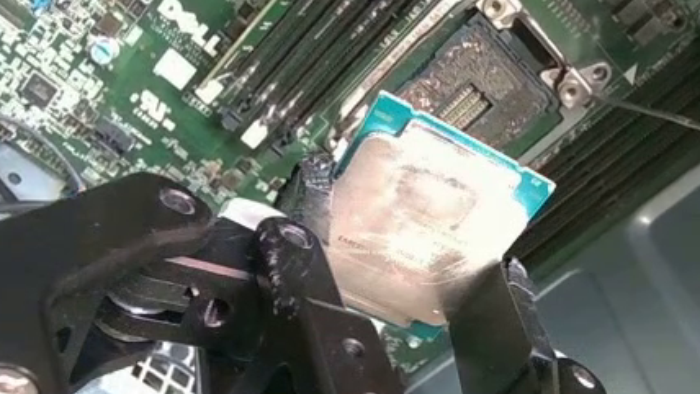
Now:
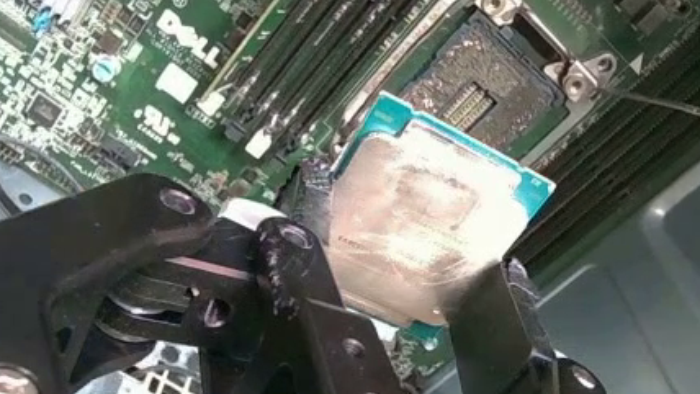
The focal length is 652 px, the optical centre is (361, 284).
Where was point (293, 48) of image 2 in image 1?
[294, 40]
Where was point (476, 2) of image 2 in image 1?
[477, 4]
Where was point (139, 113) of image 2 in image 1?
[136, 98]
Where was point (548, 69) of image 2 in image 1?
[544, 75]
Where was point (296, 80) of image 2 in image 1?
[295, 73]
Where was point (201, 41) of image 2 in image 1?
[202, 29]
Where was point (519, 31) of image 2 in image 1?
[517, 36]
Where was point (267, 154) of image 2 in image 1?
[262, 145]
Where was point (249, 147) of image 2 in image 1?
[245, 137]
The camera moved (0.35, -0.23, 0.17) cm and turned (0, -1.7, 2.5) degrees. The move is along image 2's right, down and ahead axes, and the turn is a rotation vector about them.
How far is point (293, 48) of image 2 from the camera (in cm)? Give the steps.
In image 1: (294, 40)
Lens distortion: small
Without the rotation = (294, 40) rotated by (0, 1.7, -2.5) degrees = (303, 43)
Shift in x = 303 - 293 = 10 px
Pixels from centre = 303 - 361 = -58 px
Depth = (focal length * move right - pixels from centre * move ahead) / shift = (652 * 0.35 - (-58) * 0.17) / 10 = (228.2 - (-9.86)) / 10 = 238.06 / 10 = 23.8 cm
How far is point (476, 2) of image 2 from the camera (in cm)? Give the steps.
In image 1: (477, 4)
Lens distortion: small
Without the rotation = (477, 4) rotated by (0, 1.7, -2.5) degrees = (485, -3)
Shift in x = 485 - 476 = 9 px, too small to triangulate
Estimated depth: about 23.4 cm
